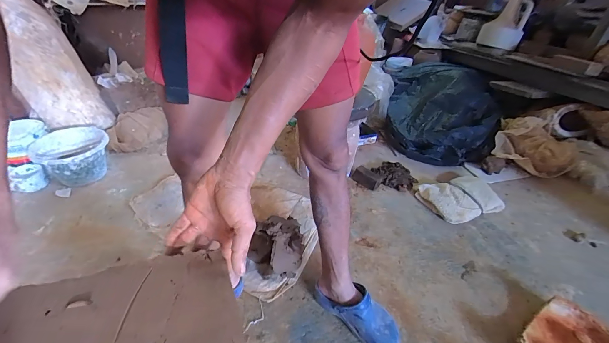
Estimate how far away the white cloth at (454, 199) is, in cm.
124.1
